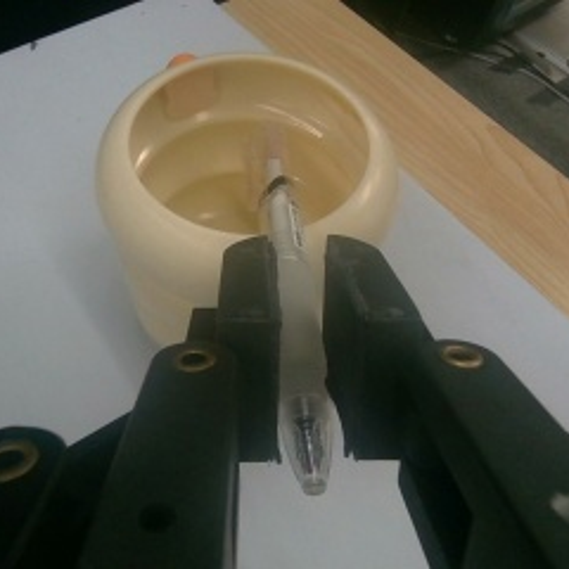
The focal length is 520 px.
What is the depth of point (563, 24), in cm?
162.0
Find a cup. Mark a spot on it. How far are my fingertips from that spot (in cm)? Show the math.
Where the fingertips would meet: pixel (300, 314), depth: about 11.2 cm
Cup: pixel (178, 195), depth: about 22.1 cm
Ahead = object depth - fingertip depth = 22.1 - 11.2 = 10.9 cm
Right of the fingertips: about -4.3 cm
Down from the fingertips: about -4.4 cm
Straight-line distance = sqrt(ahead^2 + right^2 + down^2) = sqrt(10.9^2 + (-4.3)^2 + (-4.4)^2) = 12.5 cm
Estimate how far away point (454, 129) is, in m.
0.348
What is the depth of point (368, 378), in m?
0.080
